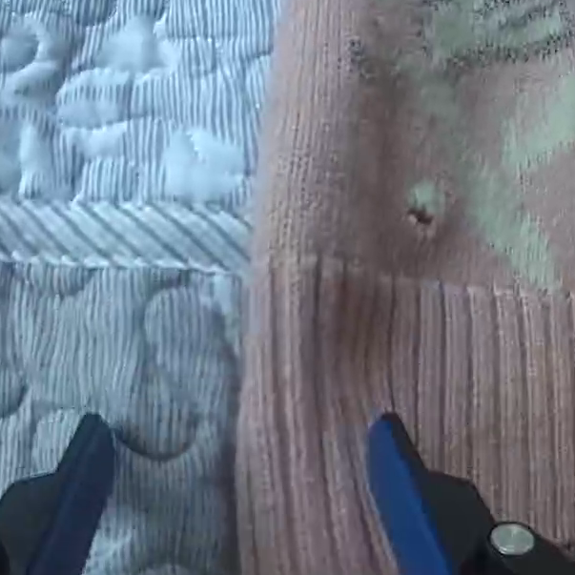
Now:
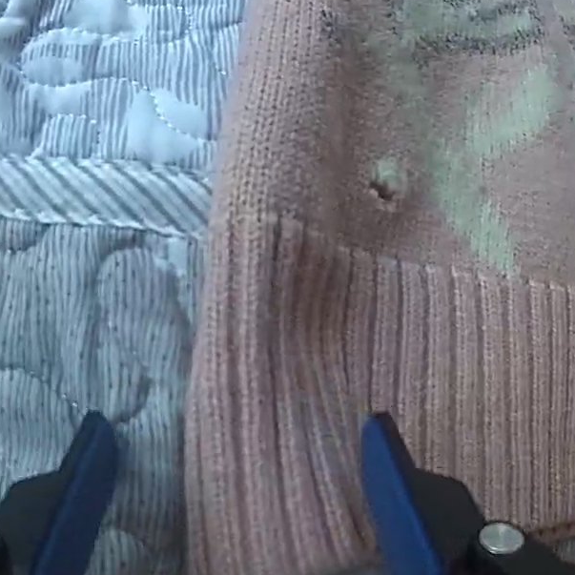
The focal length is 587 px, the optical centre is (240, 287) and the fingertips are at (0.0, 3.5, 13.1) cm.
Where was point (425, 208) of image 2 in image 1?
[464, 230]
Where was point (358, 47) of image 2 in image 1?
[388, 73]
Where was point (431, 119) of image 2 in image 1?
[466, 138]
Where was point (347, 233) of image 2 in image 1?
[387, 262]
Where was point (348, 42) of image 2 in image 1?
[378, 70]
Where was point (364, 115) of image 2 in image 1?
[398, 143]
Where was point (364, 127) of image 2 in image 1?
[398, 155]
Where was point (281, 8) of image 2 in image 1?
[309, 41]
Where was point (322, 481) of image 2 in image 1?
[368, 510]
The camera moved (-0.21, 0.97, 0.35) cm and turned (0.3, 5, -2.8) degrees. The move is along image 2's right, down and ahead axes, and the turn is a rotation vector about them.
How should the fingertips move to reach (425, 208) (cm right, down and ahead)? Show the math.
Same point in image 1: (464, 230)
Lens distortion: significant, but it mostly cancels in the depth
With the camera's turn undone = (464, 230) rotated by (-0.3, -5, 2.8) degrees = (409, 244)
Shift in y = 244 − 208 = 36 px
Pixels from centre = 244 − 287 = -43 px
Depth = (focal length × move down − pixels from centre × move ahead) ÷ shift = (587 × 0.97 − (-43) × 0.35) ÷ 36 = (569.39 − (-15.05)) ÷ 36 = 584.44 ÷ 36 = 16.2 cm
Right of the camera ≈ 5.3 cm
Down from the camera ≈ -2.3 cm
From the fingertips = (right, down, depth) − fingertips = (5.3, -2.3, 16.2) − (0.0, 3.5, 13.1) = (5.3, -5.8, 3.1) cm
Is that point where the fingertips would close? no
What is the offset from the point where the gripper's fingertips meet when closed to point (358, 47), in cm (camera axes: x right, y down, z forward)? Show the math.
Same point in image 1: (388, 73)
Lens distortion: too large to triangulate
Depth by eye ≈ 14.8 cm
Right of the camera ≈ 3.2 cm
Down from the camera ≈ -6.5 cm
From the fingertips = (right, down, depth) − fingertips = (3.2, -6.5, 14.8) − (0.0, 3.5, 13.1) = (3.2, -10.0, 1.7) cm
Is that point where the fingertips would close? no
